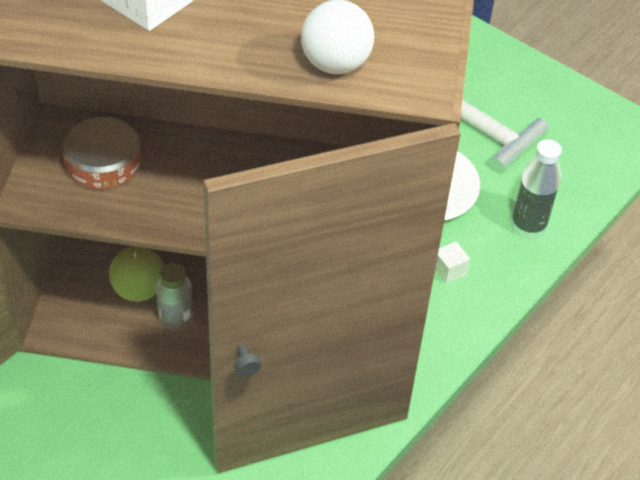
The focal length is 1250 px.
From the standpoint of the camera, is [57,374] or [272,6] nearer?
[272,6]

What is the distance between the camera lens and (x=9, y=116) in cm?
136.3

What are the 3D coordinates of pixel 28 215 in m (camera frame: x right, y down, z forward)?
(-0.316, -0.027, 1.356)

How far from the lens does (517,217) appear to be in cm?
167.8

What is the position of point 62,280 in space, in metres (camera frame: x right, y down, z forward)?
(-0.330, 0.052, 1.605)

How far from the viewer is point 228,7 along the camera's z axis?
4.006 ft

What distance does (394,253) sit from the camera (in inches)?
48.51

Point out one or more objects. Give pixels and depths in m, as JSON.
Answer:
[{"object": "cube", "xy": [452, 262], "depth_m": 1.621}, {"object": "can", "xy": [101, 152], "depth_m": 1.373}]

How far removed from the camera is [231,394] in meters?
1.32

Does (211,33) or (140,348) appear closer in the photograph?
(211,33)

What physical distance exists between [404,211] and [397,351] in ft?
0.79

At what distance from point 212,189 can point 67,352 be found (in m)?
0.55

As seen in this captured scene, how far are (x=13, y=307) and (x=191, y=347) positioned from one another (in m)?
0.22

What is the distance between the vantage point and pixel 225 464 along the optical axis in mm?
1433

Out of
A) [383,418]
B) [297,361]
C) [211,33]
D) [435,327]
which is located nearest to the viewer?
[211,33]

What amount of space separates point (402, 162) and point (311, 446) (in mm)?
471

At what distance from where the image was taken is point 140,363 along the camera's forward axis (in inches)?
60.22

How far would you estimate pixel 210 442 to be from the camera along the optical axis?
4.832 ft
